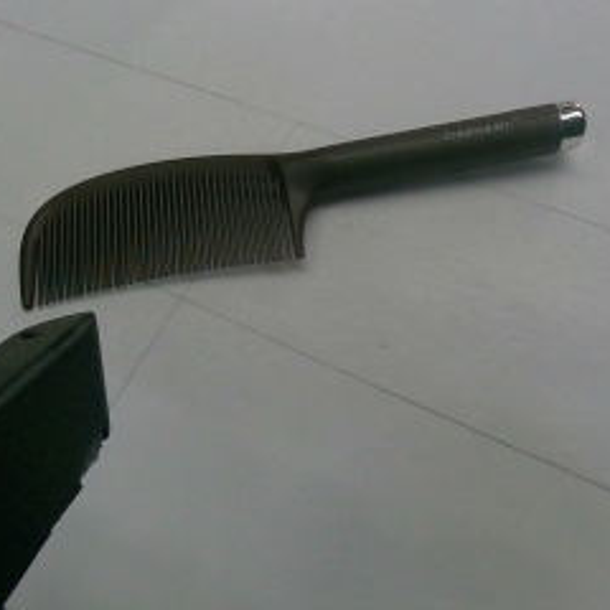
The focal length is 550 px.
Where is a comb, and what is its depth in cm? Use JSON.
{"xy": [163, 219], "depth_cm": 21.0}
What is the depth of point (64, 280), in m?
0.205
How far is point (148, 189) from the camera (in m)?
0.214
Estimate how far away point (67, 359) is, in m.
0.081
